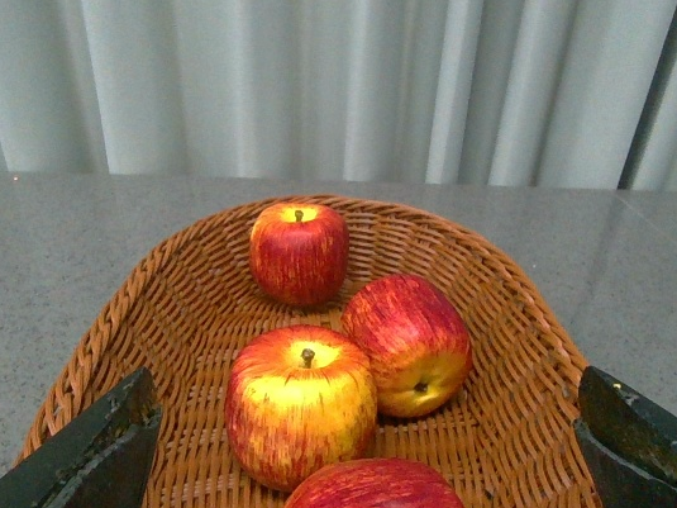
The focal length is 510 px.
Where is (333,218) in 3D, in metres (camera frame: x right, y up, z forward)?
(-0.004, 0.024, 0.342)

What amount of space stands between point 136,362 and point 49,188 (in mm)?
426

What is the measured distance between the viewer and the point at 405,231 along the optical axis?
38.4 centimetres

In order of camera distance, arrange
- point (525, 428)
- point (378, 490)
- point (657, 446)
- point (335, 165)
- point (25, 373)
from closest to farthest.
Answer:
1. point (657, 446)
2. point (378, 490)
3. point (525, 428)
4. point (25, 373)
5. point (335, 165)

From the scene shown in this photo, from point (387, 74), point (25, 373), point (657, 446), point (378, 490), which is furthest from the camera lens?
point (387, 74)

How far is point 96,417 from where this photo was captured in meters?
0.078

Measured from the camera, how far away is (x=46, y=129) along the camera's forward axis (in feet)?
2.020

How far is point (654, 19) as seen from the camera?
55.1 cm

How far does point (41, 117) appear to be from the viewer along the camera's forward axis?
606 millimetres

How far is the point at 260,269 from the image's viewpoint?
338mm

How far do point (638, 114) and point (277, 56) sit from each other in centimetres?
42.4

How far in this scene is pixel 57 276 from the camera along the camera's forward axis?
0.411 m

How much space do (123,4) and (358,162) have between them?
0.319m

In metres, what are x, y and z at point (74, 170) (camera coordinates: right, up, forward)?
(-0.352, 0.111, 0.656)

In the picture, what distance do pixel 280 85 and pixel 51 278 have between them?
1.111ft

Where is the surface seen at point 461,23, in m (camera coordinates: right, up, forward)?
(0.131, 0.247, 0.553)

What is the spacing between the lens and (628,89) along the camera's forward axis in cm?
58.9

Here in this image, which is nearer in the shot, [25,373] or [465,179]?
[25,373]

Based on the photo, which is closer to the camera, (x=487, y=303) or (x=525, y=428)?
(x=525, y=428)

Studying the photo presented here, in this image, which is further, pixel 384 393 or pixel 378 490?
pixel 384 393

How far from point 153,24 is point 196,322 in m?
0.404

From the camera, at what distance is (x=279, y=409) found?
0.664ft

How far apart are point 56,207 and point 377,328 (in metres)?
0.439
